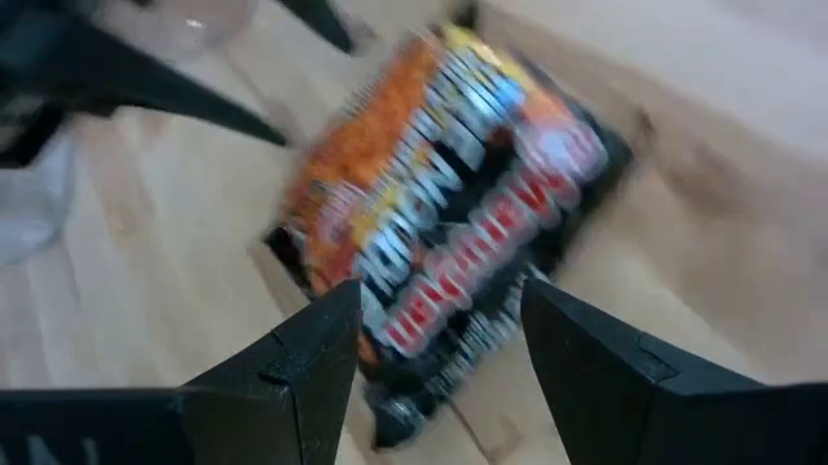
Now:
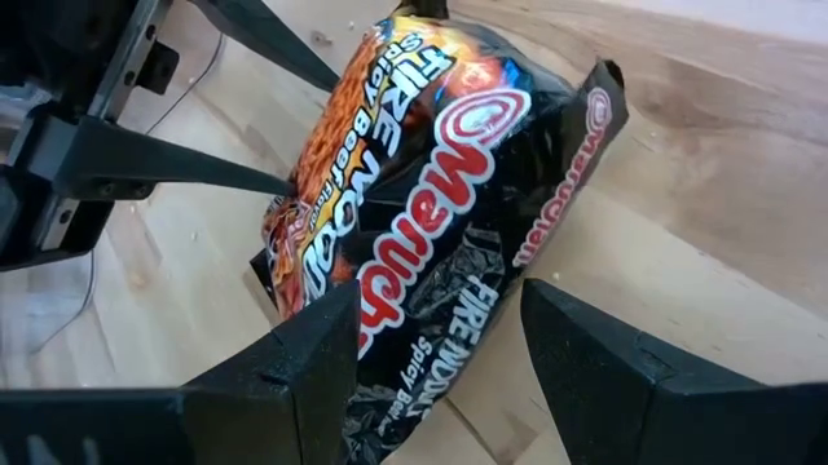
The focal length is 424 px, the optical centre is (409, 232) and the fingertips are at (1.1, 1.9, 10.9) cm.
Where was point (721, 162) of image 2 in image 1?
[727, 241]
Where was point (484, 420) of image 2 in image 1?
[479, 421]
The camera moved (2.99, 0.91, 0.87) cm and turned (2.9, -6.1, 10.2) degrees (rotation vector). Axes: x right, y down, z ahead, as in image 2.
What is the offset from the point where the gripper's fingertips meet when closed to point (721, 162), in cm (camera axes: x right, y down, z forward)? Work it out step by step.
Match in image 1: (727, 241)
Lens distortion: small
Corrected for the turn = (727, 241) rotated by (-2.9, 6.1, -10.2) degrees = (801, 198)
Disparity in x = 801 - 721 = 80 px
Pixels from centre = 801 - 409 = 392 px
Depth = (focal length × move right - pixels from centre × move ahead) / disparity = (424 × 2.99 - 392 × 0.87) / 80 = (1267.76 - 341.04) / 80 = 926.72 / 80 = 11.6 cm
Right of the camera ≈ 8.7 cm
Down from the camera ≈ -2.0 cm
Offset = (right, down, depth) - fingertips = (8.7, -2.0, 11.6) - (1.1, 1.9, 10.9) = (7.6, -3.9, 0.7) cm
Would the fingertips close on that exact spot? no
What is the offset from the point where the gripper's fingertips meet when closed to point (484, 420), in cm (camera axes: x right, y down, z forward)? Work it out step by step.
Match in image 1: (479, 421)
Lens distortion: small
Corrected for the turn = (479, 421) rotated by (-2.9, 6.1, -10.2) degrees = (565, 433)
Disparity in x = 565 - 484 = 81 px
Pixels from centre = 565 - 409 = 156 px
Depth = (focal length × move right - pixels from centre × move ahead) / disparity = (424 × 2.99 - 156 × 0.87) / 81 = (1267.76 - 135.72) / 81 = 1132.04 / 81 = 14.0 cm
Right of the camera = (x - centre x) × depth / focal length = (484 - 409) × 14.0 / 424 = 2.5 cm
Down from the camera = (y - centre y) × depth / focal length = (420 - 232) × 14.0 / 424 = 6.2 cm
Offset = (right, down, depth) - fingertips = (2.5, 6.2, 14.0) - (1.1, 1.9, 10.9) = (1.4, 4.3, 3.1) cm
Would the fingertips close on that exact spot? no
